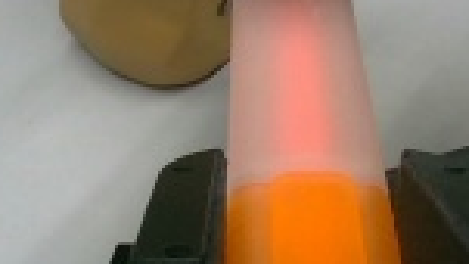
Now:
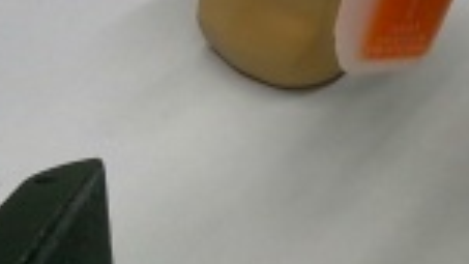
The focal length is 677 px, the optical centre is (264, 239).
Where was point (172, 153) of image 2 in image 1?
[41, 166]
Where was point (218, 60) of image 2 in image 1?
[87, 57]
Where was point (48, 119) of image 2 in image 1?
out of view
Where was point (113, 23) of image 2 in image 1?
out of view
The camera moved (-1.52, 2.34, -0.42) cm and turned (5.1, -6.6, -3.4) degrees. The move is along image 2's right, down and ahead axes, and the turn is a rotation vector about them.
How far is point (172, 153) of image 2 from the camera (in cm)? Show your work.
Same point in image 1: (41, 166)
Lens distortion: small
Corrected for the turn = (41, 166) rotated by (-5.1, 6.6, 3.4) degrees = (128, 218)
Parallax in y = 218 - 153 = 65 px
Pixels from centre = 218 - 239 = -21 px
Depth = (focal length * move down - pixels from centre * move ahead) / parallax = (677 * 2.34 - (-21) * (-0.42)) / 65 = (1584.18 - 8.82) / 65 = 1575.36 / 65 = 24.2 cm
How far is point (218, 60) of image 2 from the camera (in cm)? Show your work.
Same point in image 1: (87, 57)
Lens distortion: small
Corrected for the turn = (87, 57) rotated by (-5.1, 6.6, 3.4) degrees = (180, 116)
Parallax in y = 116 - 60 = 56 px
Pixels from centre = 116 - 239 = -123 px
Depth = (focal length * move down - pixels from centre * move ahead) / parallax = (677 * 2.34 - (-123) * (-0.42)) / 56 = (1584.18 - 51.66) / 56 = 1532.52 / 56 = 27.4 cm
